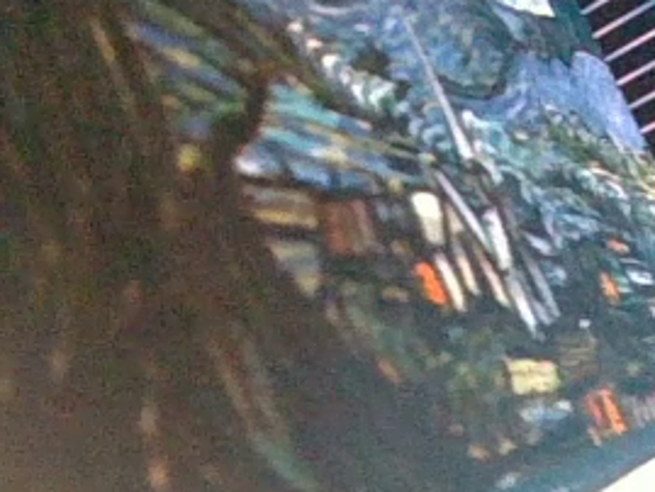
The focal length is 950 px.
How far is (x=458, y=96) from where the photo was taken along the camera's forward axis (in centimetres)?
8.9

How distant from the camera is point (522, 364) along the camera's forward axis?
0.074 meters

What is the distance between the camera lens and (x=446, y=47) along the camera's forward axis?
0.092 m

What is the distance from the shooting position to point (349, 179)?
0.065 meters

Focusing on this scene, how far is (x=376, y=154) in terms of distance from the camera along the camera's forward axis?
7.0 centimetres

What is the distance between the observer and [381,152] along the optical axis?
0.071 meters

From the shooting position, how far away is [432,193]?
0.244ft

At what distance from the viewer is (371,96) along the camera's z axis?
0.243 feet

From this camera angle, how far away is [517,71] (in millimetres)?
106
